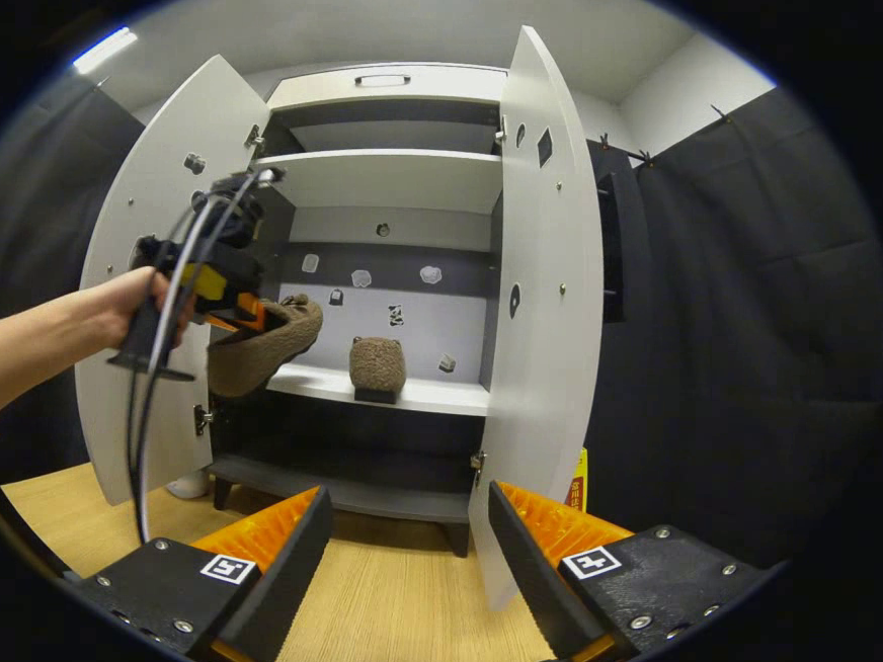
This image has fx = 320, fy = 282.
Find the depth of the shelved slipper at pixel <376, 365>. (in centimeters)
roughly 40 cm
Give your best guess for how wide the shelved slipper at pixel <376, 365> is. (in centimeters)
roughly 7 cm
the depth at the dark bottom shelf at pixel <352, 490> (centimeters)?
roughly 46 cm
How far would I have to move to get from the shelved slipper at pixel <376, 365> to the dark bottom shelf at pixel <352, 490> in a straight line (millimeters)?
roughly 254 mm
